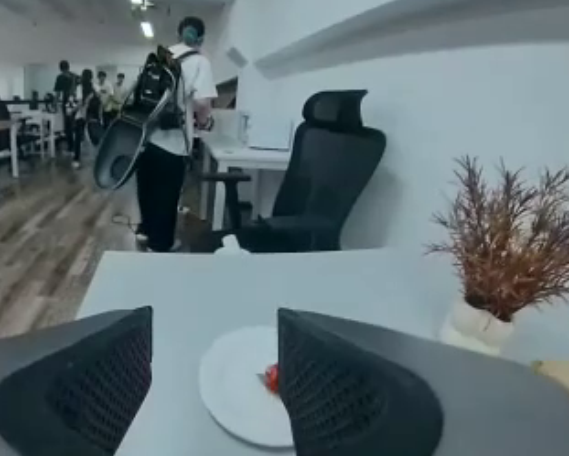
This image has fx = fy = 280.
viewer distance to the spot at [218, 145] (metres) ... 1.82
viewer distance to the spot at [39, 99] (metres) ... 2.99
viewer distance to the spot at [75, 118] (metres) ... 3.13
viewer distance to the spot at [229, 22] (metres) ... 2.27
viewer distance to the spot at [242, 282] (metres) ... 0.46
viewer distance to the spot at [242, 79] (metres) ... 2.46
estimated depth of the spot at [310, 83] (metres) ... 1.67
direct distance the spot at [242, 282]–the spot at [242, 79] (metres) ... 2.55
